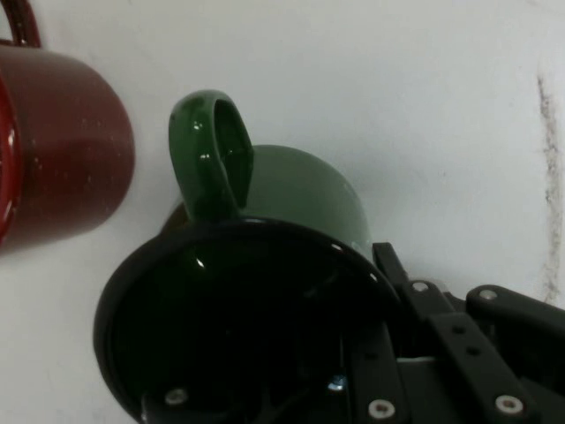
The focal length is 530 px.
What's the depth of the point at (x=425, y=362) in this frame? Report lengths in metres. 0.117
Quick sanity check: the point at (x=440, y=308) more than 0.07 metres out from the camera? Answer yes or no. yes
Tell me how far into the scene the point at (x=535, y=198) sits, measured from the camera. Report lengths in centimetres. 21.7
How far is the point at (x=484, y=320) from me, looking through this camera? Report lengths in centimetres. 14.1
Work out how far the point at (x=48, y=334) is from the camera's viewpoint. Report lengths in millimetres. 261
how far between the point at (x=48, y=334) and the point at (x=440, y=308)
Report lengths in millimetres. 200
